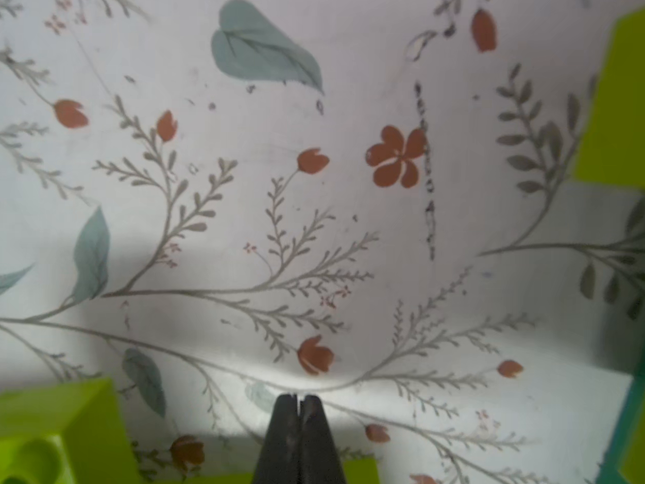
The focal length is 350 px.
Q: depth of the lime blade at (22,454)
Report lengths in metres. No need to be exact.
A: 0.07 metres
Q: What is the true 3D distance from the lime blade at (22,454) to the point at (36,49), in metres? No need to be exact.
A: 0.10 metres
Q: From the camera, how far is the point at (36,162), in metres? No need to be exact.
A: 0.10 metres
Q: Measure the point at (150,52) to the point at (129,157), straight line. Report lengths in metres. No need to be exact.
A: 0.03 metres
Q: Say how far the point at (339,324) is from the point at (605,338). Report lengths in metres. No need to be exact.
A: 0.08 metres
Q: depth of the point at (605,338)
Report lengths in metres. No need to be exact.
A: 0.11 metres
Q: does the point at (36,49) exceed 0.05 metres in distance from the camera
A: yes
